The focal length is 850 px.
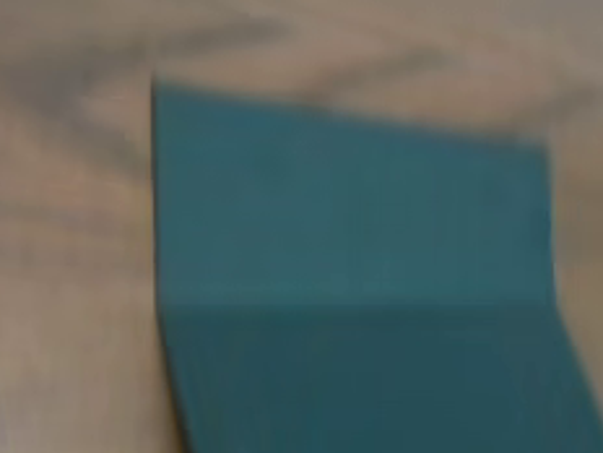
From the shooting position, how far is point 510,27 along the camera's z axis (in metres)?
0.42

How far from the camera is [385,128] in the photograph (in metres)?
0.37

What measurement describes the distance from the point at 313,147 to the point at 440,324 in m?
0.09

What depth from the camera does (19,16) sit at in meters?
0.30

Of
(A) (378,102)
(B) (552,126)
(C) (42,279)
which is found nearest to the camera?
(C) (42,279)

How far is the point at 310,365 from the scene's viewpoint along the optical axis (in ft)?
1.06

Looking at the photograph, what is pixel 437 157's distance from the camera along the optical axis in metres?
0.38

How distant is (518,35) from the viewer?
0.42m

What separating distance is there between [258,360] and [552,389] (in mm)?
142

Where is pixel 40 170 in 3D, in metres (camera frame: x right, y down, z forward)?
(-0.080, -0.017, 0.297)

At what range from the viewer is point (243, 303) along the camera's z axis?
0.33 metres

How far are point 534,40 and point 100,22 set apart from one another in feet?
0.70

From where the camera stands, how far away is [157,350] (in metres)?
0.31

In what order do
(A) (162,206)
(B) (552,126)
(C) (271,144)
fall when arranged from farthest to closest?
(B) (552,126) > (C) (271,144) > (A) (162,206)

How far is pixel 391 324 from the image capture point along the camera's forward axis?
353 mm

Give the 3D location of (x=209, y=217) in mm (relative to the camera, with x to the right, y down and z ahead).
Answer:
(-31, -3, 323)

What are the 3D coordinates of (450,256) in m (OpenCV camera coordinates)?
(0.067, 0.013, 0.378)

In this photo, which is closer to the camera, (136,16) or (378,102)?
(136,16)

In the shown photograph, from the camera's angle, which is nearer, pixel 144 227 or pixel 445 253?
pixel 144 227

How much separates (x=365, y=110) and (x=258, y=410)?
0.442 feet

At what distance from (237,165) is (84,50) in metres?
0.06

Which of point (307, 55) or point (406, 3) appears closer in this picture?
point (307, 55)

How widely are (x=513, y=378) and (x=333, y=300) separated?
0.09m
